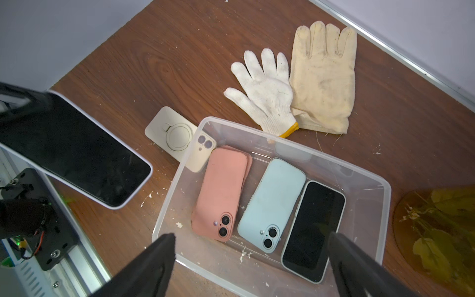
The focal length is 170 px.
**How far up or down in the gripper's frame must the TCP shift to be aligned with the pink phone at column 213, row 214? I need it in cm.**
It's 14.3 centimeters down.

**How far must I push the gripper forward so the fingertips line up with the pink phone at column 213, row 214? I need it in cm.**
Something like 15.3 centimeters.

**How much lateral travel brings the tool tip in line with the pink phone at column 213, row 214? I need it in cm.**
From here, 4.8 centimeters to the left.

